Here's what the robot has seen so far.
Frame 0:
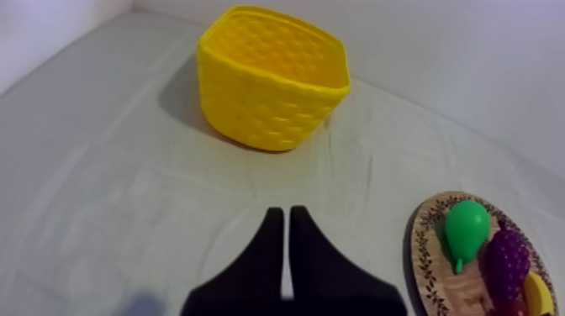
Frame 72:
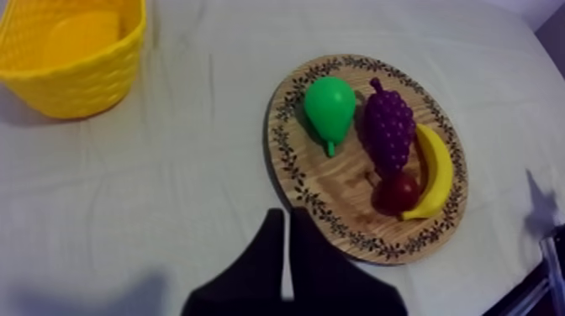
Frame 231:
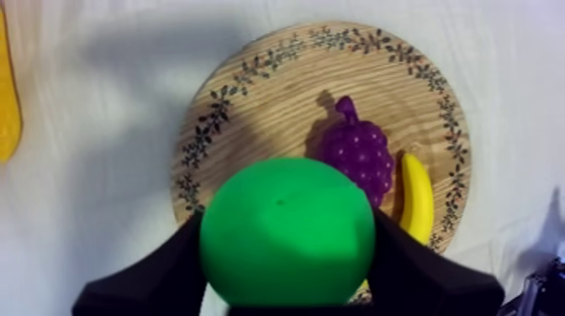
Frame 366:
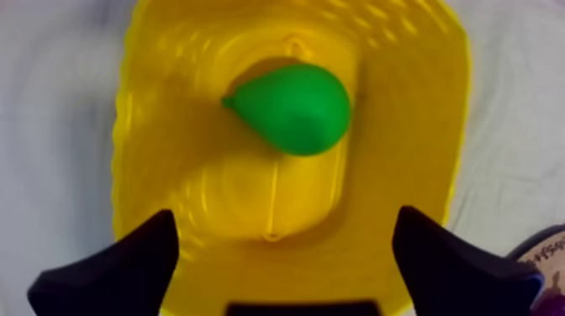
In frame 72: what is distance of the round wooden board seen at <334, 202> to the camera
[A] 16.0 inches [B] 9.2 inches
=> [A]
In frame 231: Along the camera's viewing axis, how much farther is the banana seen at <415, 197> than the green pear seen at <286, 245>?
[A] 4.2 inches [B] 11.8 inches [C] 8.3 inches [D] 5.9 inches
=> [C]
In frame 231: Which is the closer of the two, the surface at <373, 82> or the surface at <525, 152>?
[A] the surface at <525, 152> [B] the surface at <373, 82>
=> [B]
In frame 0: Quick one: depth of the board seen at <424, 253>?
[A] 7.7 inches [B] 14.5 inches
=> [B]
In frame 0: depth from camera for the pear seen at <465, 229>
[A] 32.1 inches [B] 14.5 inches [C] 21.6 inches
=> [B]
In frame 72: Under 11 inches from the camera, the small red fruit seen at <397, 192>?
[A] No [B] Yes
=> [A]
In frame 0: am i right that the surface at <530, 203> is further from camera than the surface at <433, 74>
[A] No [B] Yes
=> [A]
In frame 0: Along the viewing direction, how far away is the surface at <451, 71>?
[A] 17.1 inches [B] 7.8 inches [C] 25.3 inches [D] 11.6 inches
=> [C]
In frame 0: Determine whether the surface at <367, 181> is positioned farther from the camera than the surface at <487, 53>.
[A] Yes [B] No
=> [B]
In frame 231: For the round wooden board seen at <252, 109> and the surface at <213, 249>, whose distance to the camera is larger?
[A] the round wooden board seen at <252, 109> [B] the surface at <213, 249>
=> [A]
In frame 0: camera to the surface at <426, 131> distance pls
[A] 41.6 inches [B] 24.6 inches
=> [B]
